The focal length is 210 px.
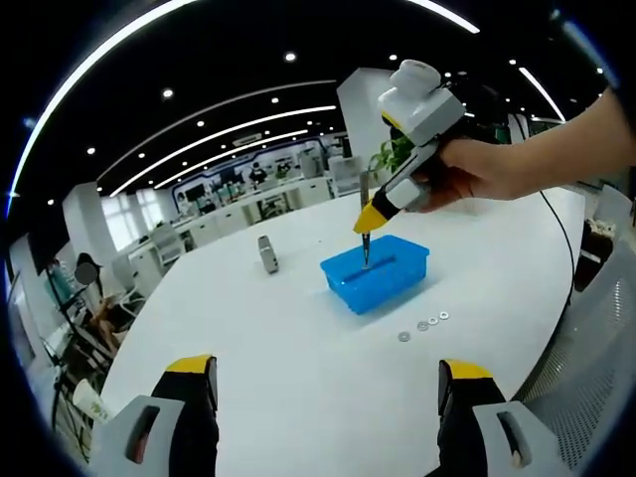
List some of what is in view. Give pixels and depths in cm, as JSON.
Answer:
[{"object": "thin metal tweezers", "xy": [364, 240], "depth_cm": 25.6}]

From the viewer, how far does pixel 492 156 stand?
0.120 meters

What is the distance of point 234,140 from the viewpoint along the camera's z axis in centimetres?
453.3

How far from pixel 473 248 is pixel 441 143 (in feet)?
1.128

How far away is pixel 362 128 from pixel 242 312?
11.647 feet

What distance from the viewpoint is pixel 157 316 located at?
437 mm

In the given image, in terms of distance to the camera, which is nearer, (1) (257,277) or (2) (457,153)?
(2) (457,153)

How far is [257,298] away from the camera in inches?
16.75

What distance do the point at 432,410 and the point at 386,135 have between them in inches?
125.38

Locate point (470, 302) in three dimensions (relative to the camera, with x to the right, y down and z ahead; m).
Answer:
(0.220, 0.070, 0.269)

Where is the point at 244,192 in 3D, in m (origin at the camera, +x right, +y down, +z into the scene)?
(-2.195, -1.700, 4.959)

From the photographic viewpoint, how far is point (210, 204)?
187.57 inches

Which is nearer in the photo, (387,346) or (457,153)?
(457,153)

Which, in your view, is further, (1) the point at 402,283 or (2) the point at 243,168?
(2) the point at 243,168

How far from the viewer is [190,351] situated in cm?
30.4

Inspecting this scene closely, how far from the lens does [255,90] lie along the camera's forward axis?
2.566 m

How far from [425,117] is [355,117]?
371.5 centimetres

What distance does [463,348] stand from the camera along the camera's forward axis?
0.207m
